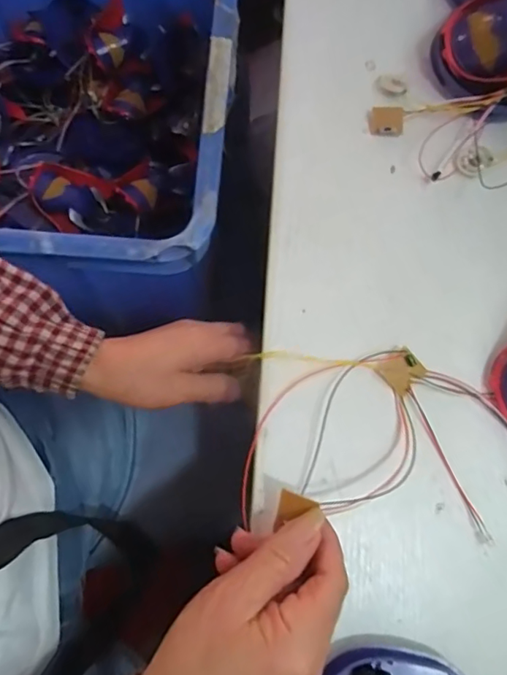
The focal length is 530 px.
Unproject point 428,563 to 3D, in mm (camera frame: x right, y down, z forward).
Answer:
(109, 139, 339)

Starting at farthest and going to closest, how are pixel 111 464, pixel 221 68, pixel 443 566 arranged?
1. pixel 111 464
2. pixel 221 68
3. pixel 443 566

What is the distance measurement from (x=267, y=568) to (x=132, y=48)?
667 millimetres

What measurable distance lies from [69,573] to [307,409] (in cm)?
23.0

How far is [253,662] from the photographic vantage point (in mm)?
263

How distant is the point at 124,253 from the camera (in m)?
0.394

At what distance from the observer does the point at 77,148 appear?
0.700m

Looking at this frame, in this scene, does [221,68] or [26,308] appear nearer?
[26,308]

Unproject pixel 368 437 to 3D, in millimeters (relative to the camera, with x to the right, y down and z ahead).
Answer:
(77, 65, 354)

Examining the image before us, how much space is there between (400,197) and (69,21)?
22.28 inches

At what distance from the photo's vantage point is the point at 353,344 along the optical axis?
366mm

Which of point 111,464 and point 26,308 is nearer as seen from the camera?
point 26,308

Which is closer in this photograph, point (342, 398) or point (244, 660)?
point (244, 660)

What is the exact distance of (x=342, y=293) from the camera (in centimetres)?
37.7

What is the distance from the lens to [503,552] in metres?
0.337

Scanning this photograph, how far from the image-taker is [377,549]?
34.4cm

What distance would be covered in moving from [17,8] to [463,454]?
2.700 feet

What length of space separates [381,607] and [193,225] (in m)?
0.284

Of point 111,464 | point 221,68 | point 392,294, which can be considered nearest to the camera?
point 392,294

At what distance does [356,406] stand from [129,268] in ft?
0.718

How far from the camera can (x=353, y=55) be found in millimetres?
421

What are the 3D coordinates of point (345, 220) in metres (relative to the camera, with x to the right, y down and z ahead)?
(0.069, -0.089, 0.389)

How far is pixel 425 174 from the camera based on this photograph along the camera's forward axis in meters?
0.390
